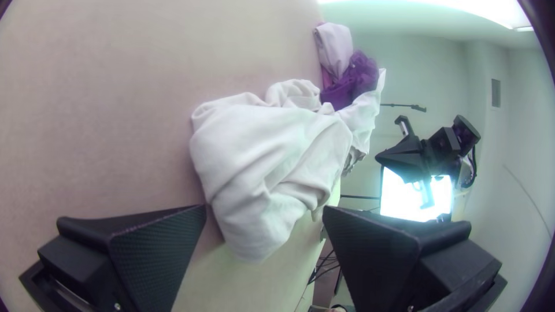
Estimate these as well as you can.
Input: Give me the range from the camera to point <352, 69>.
Output: about 41.9 centimeters
Input: Distance of point <140, 52> from the lens?
Output: about 8.8 centimeters
Input: Ranking point <277, 60> and point <353, 121> by distance from the camera, which comes out farther?
Output: point <353, 121>
Input: Measure the straight-line distance from point <277, 60> to point <353, 121>.
Output: about 21.7 centimeters
Input: Can you tell how far point <291, 84> is from the camera?
Output: about 22.3 centimeters
Input: Estimate the true distance between point <291, 84> and point <352, 69>.
Output: about 30.3 centimeters
Input: Camera-to-point <160, 172> range?
Output: about 11.1 centimeters
